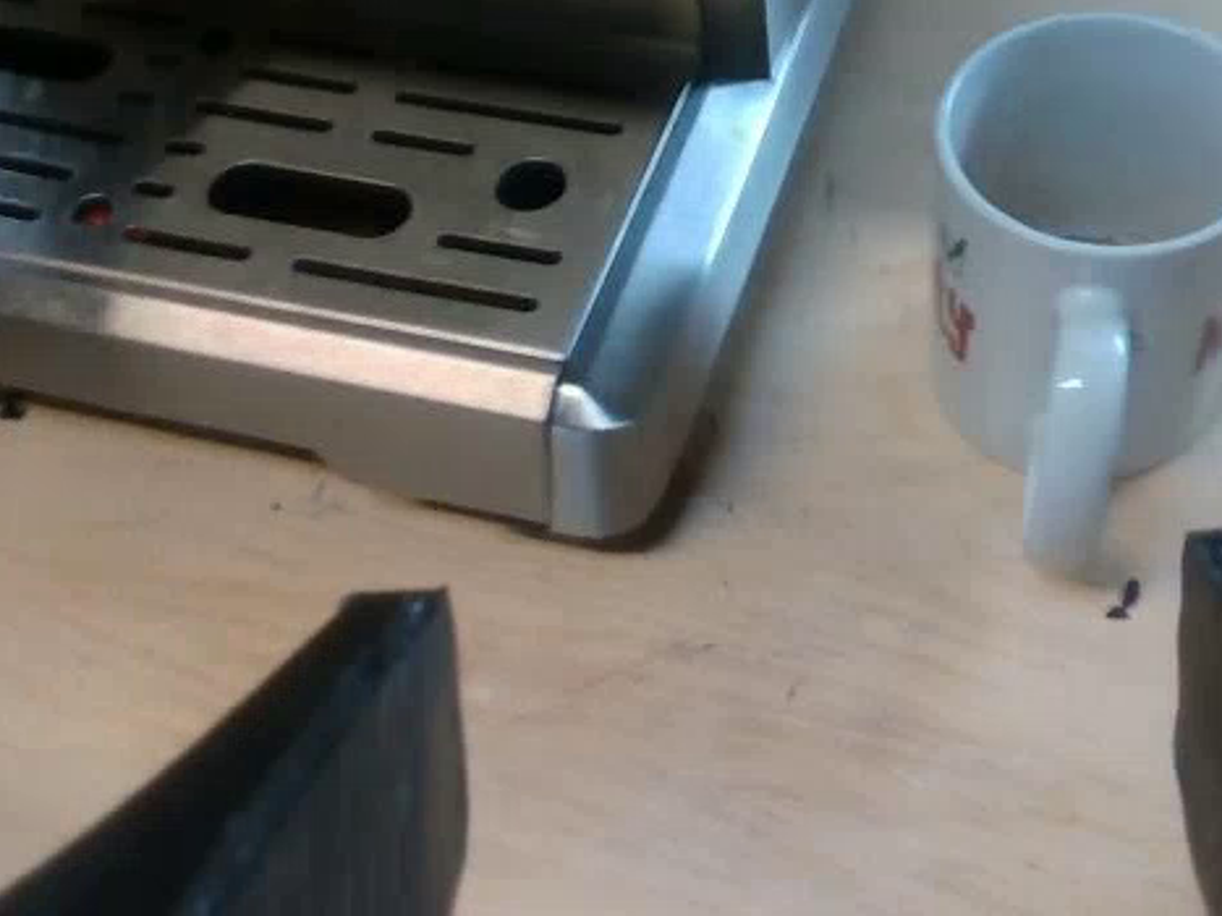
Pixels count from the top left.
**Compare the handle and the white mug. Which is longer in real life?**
the white mug

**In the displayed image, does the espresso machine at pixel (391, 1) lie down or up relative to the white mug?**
up

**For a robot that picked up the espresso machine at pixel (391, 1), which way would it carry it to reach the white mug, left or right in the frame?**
right

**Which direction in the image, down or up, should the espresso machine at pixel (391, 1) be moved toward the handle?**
down

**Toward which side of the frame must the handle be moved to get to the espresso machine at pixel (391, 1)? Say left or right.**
left

